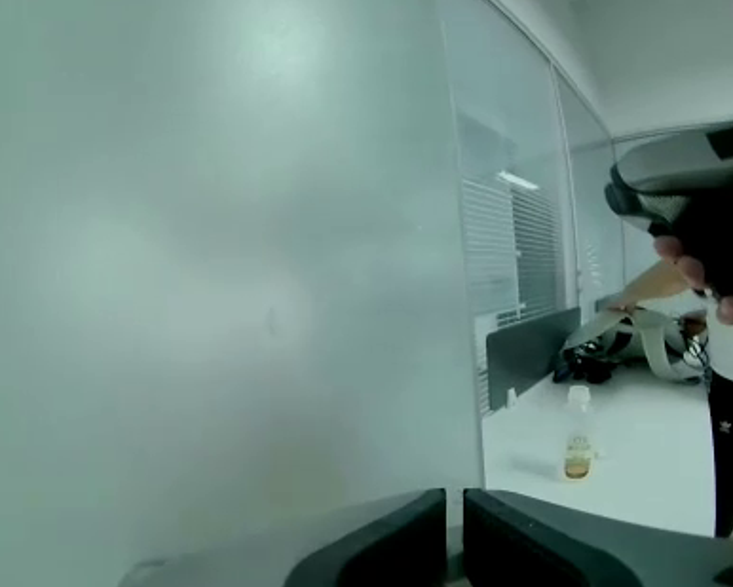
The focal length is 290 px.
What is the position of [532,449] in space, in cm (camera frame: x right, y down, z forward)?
(35.4, 34.0, 49.5)

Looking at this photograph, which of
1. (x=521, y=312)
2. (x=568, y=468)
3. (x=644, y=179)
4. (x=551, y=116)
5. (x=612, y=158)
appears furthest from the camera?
(x=612, y=158)

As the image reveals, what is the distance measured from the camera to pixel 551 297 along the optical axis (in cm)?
102.0

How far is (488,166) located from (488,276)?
1.175 ft

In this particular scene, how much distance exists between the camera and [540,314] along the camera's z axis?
3.141 ft

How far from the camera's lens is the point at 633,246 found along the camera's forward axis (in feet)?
5.666

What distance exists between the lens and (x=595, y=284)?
1.317m

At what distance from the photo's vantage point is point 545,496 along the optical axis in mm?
346

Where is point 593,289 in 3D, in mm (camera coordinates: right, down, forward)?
(1235, -74, 1284)

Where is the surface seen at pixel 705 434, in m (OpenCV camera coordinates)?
(0.753, 0.289, 0.305)

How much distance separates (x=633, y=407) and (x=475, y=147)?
904mm

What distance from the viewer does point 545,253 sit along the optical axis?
1.005 metres

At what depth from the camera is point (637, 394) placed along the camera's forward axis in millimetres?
581

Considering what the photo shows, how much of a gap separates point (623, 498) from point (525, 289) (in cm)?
75.4

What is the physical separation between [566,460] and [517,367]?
438 mm

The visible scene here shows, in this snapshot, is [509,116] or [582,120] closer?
[509,116]

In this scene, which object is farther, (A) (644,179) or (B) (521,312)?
(B) (521,312)

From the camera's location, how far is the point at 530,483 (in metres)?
0.393

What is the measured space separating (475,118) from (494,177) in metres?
0.196

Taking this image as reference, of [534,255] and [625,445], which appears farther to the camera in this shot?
[534,255]

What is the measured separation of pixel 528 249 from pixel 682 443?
0.790 metres

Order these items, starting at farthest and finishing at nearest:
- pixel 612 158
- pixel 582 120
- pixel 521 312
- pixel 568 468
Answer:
pixel 612 158, pixel 582 120, pixel 521 312, pixel 568 468

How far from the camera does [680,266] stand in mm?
113
